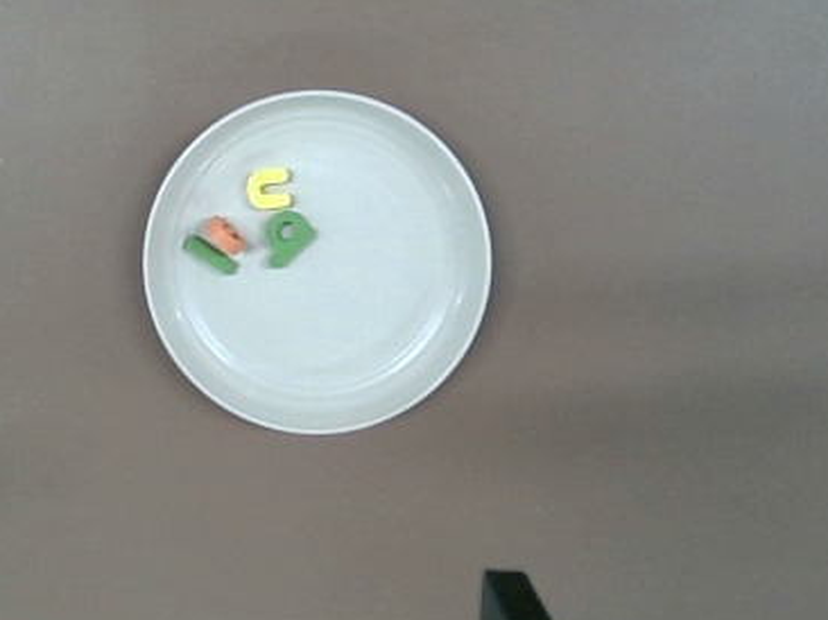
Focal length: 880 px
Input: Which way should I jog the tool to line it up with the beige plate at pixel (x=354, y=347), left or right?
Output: right
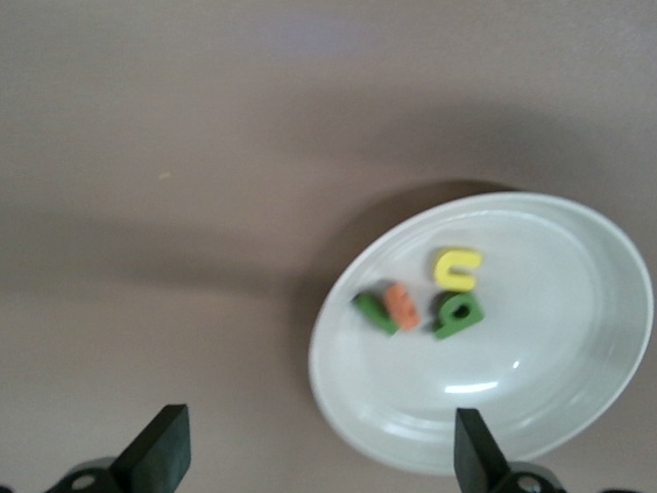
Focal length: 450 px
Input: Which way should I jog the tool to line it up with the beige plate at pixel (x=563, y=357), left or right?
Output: right
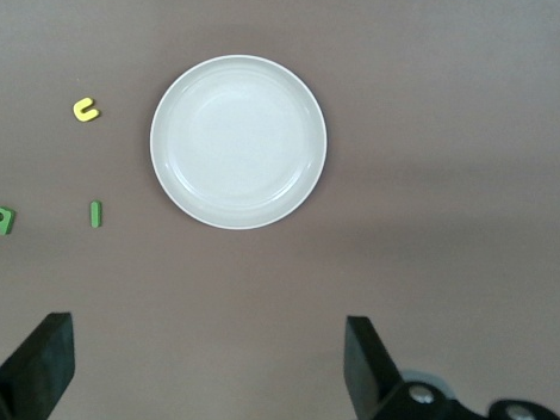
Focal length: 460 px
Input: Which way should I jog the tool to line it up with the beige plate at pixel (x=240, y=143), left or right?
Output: right
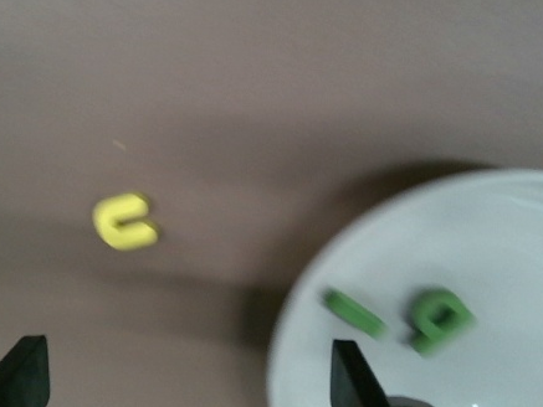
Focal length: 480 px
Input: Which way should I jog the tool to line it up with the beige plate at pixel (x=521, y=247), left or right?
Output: right
